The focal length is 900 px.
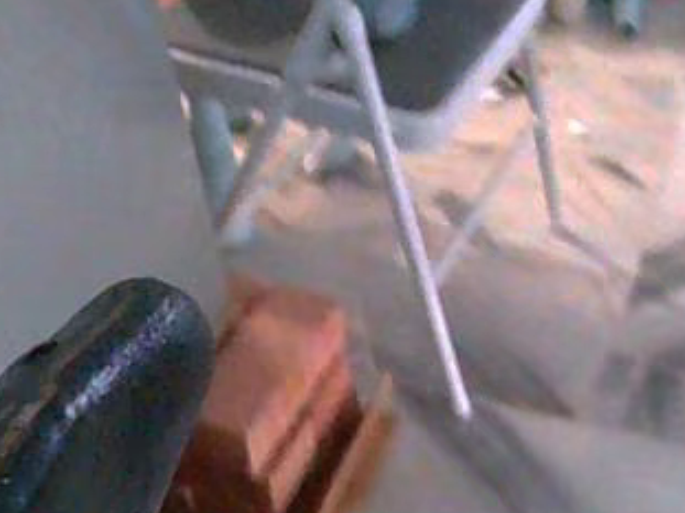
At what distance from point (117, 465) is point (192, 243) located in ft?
2.646

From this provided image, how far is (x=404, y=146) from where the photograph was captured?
89.8 centimetres

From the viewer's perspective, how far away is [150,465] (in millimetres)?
90

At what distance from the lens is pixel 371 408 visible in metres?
0.996

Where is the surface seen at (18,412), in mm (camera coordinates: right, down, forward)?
(-26, 13, 72)

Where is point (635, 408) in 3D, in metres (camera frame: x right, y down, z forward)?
(0.358, 0.186, 1.064)

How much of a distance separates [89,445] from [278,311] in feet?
2.945

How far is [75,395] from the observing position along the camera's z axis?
76mm

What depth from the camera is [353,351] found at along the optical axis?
116.1 cm

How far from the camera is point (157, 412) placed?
0.300 ft

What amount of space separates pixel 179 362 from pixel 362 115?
80.5 cm

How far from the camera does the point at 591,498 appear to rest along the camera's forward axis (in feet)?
3.182

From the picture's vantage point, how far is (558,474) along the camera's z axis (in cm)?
99.9

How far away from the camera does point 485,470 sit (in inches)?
39.80

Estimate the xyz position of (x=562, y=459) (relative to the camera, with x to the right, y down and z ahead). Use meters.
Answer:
(0.257, 0.236, 1.015)

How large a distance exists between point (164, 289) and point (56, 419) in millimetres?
34
